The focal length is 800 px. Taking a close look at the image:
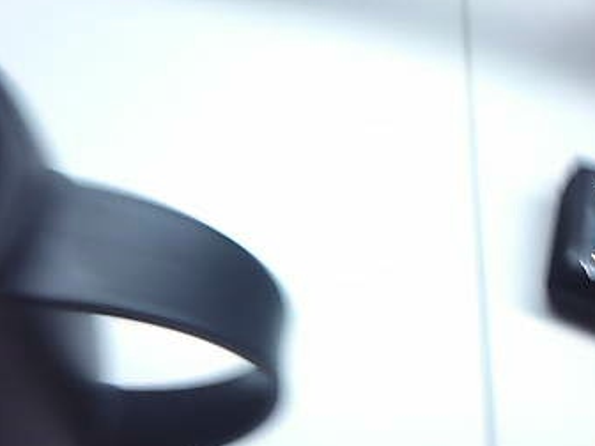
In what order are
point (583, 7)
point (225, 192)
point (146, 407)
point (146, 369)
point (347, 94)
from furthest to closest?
point (583, 7) > point (347, 94) > point (225, 192) > point (146, 369) > point (146, 407)

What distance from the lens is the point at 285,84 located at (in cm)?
40.7

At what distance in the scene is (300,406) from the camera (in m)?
0.317

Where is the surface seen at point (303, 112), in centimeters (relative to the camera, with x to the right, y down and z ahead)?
(0.3, -5.5, 40.0)

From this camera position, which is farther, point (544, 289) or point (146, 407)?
point (544, 289)

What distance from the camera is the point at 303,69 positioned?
41.6 centimetres

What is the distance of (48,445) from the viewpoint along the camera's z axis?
219mm

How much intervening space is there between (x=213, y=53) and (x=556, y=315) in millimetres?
210

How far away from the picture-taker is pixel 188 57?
39.8 centimetres

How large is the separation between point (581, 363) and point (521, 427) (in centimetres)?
4.9

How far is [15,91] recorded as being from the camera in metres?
0.360

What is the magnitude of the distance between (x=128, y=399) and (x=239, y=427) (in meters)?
0.044

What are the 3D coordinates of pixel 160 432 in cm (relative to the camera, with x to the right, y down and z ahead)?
(-4.2, 6.4, 25.5)

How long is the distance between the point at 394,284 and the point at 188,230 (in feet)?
0.627

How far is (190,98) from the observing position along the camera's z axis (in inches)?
15.14

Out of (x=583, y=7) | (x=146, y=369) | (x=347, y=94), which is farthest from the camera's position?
(x=583, y=7)

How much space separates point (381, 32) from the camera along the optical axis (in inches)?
17.63

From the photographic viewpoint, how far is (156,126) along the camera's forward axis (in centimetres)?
37.0

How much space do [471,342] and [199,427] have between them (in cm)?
14.9

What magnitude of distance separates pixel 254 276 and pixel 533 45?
0.350 metres

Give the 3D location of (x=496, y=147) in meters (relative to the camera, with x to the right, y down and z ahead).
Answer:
(0.107, -0.040, 0.424)

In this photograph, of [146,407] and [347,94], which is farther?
[347,94]
